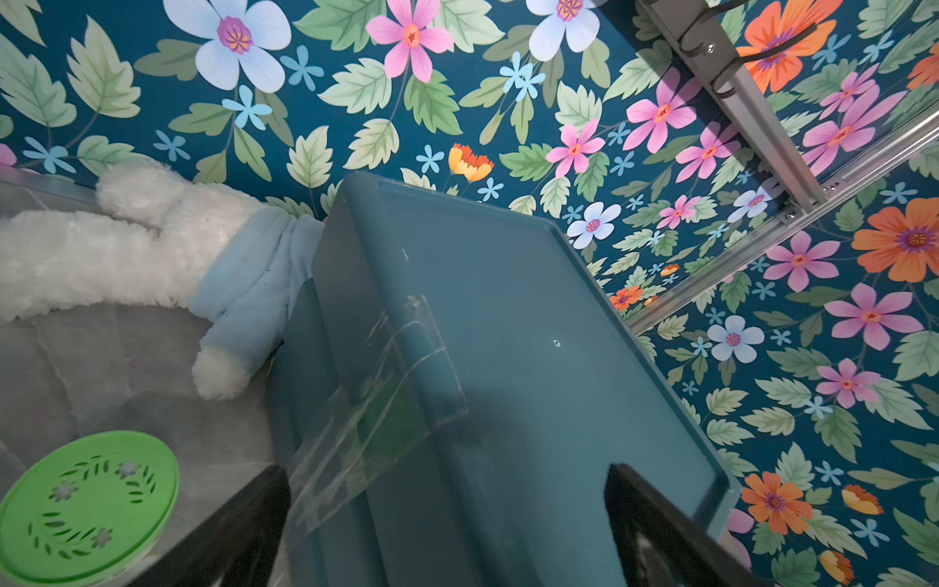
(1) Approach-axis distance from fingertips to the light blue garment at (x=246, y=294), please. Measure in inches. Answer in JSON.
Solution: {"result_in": 6.5}
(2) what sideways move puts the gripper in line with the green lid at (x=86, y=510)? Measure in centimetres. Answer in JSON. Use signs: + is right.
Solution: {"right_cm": -19.1}
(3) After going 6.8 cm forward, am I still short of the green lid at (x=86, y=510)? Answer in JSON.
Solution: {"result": false}
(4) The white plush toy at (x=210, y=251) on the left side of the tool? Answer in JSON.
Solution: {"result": true}
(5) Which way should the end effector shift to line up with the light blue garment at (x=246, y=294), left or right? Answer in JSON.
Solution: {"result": "left"}
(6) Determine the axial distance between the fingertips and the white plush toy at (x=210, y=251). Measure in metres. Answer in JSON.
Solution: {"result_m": 0.180}
